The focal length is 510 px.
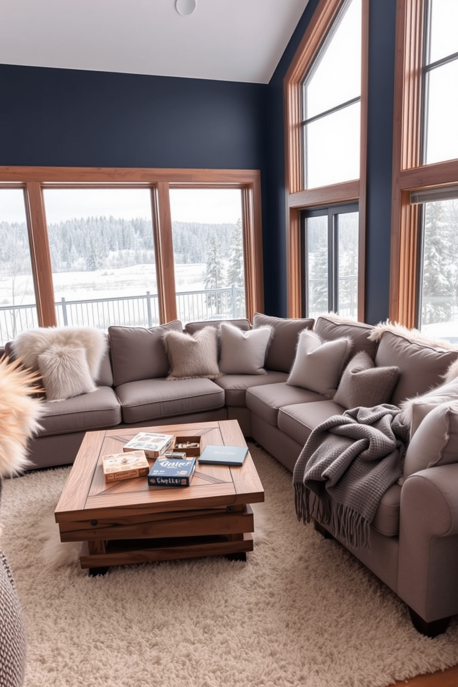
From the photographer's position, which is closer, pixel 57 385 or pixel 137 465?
pixel 137 465

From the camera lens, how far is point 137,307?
17.6 feet

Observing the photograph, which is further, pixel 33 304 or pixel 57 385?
pixel 33 304

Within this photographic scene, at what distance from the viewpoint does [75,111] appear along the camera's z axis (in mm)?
4695

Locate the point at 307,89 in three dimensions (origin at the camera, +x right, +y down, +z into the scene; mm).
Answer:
(756, -2457, 4914)

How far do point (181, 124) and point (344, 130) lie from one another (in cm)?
166

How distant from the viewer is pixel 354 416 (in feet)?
8.46

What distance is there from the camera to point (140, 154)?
4953 millimetres

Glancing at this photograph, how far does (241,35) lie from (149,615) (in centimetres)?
469

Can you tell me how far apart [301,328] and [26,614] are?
2787 mm

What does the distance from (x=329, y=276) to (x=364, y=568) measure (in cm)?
296

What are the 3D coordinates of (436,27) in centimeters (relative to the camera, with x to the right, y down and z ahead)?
(136, -208, 334)

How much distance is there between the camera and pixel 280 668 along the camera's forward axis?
5.97ft

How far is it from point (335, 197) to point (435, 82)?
3.84ft

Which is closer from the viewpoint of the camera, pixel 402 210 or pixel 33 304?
pixel 402 210

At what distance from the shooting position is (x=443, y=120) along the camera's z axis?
3.35 metres

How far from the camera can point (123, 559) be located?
2336 millimetres

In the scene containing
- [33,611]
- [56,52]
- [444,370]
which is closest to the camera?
[33,611]

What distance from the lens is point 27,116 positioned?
15.0 ft

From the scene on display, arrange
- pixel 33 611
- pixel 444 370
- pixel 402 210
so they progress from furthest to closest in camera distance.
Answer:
pixel 402 210 → pixel 444 370 → pixel 33 611

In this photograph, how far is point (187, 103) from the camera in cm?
505

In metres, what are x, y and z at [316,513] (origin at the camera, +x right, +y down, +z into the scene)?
(0.42, 0.82, 2.46)

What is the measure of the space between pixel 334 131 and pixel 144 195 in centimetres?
194
